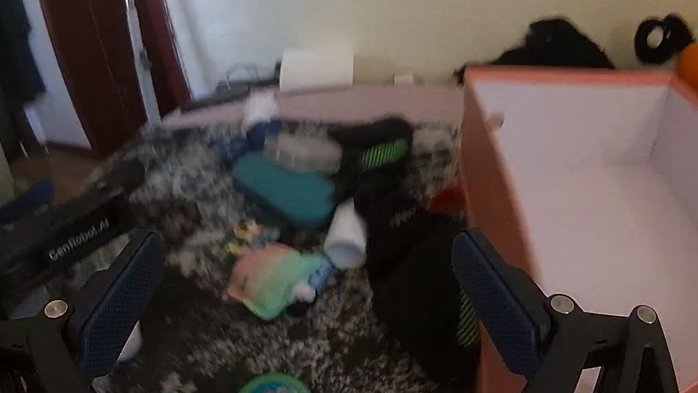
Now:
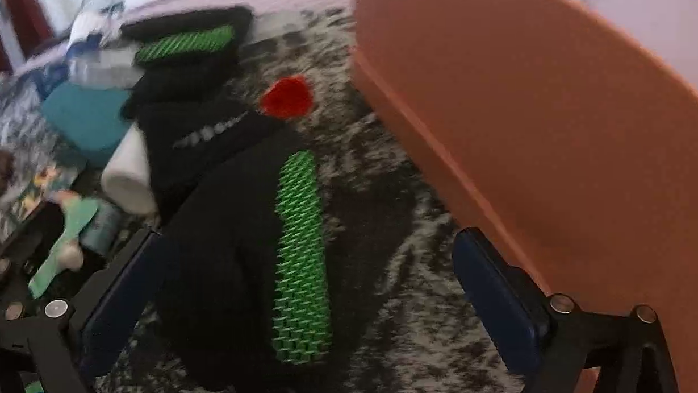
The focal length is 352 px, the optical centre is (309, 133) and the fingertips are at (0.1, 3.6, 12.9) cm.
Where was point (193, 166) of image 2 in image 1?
[396, 243]
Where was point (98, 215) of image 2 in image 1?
[321, 267]
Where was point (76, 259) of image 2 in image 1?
[311, 295]
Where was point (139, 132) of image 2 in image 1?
[355, 214]
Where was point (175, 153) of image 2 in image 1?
[384, 233]
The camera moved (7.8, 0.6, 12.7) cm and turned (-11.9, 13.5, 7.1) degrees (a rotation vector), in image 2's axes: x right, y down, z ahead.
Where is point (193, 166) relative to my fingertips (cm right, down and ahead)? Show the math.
In image 1: (396, 243)
Lens distortion: too large to triangulate
Depth by eye ≈ 17.6 cm
Right of the camera ≈ -6.1 cm
Down from the camera ≈ 1.7 cm
From the fingertips = (right, down, depth) - fingertips = (-6.1, 1.7, 17.6) - (0.1, 3.6, 12.9) = (-6.2, -1.9, 4.7) cm
If I closed now, would that point be between the fingertips? no
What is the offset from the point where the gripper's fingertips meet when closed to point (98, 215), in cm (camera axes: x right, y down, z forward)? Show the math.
In image 1: (321, 267)
Lens distortion: too large to triangulate
Depth by eye ≈ 18.6 cm
Right of the camera ≈ -13.1 cm
Down from the camera ≈ 5.1 cm
From the fingertips = (right, down, depth) - fingertips = (-13.1, 5.1, 18.6) - (0.1, 3.6, 12.9) = (-13.2, 1.5, 5.7) cm
If I closed now, would that point be between the fingertips? no
